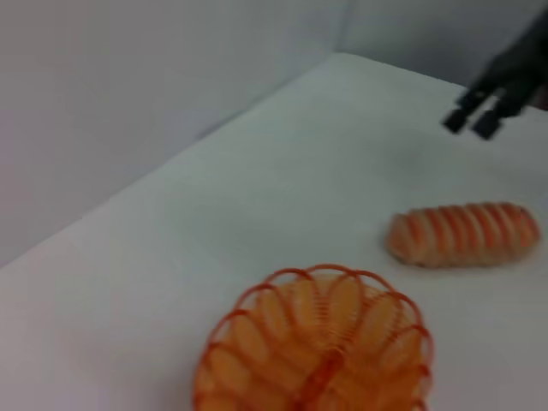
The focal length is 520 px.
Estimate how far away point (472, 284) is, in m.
0.448
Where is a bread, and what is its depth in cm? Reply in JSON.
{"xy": [465, 233], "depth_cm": 43.9}
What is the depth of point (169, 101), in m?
0.506
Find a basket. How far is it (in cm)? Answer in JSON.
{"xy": [317, 351], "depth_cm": 36.7}
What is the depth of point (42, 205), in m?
0.419
